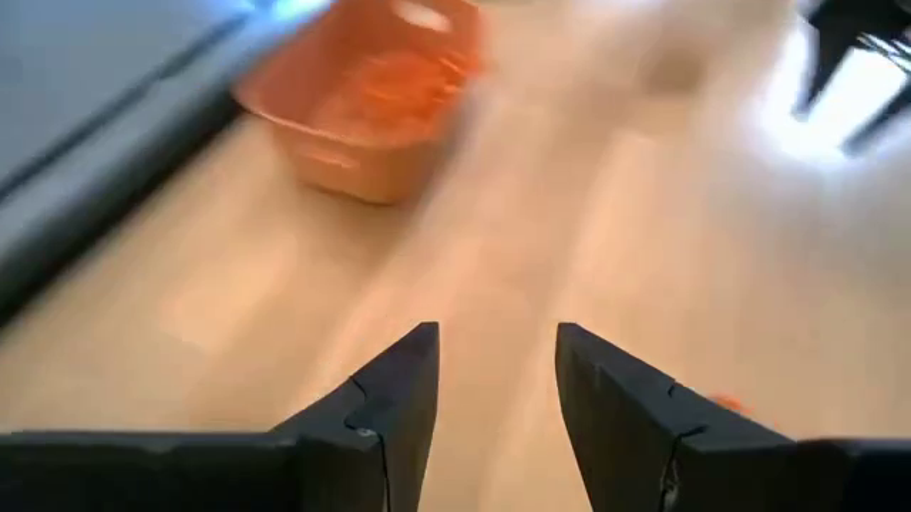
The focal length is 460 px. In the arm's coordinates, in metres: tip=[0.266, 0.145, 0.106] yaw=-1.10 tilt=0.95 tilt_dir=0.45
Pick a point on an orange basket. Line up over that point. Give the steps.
Orange basket: at (375, 169)
Going straight down, the gripper lands at: (476, 446)
Offset right in the image: about -0.052 m
Offset up in the image: about 0.131 m
Image right, in the arm's axes = (cos(yaw), sin(yaw)) = (cos(-1.10), sin(-1.10)) = (0.454, -0.891)
Image up, in the arm's axes = (-sin(yaw), cos(yaw)) = (0.891, 0.454)
Move = offset right * image right + offset up * image up = -0.052 * (0.454, -0.891) + 0.131 * (0.891, 0.454) = (0.093, 0.106) m
Target = tip + move = (0.266, 0.145) + (0.093, 0.106) = (0.359, 0.251) m
Distance to move = sqrt(0.093^2 + 0.106^2) = 0.141 m
Already lined up (within 0.02 m)? 0.141 >= 0.02, so no
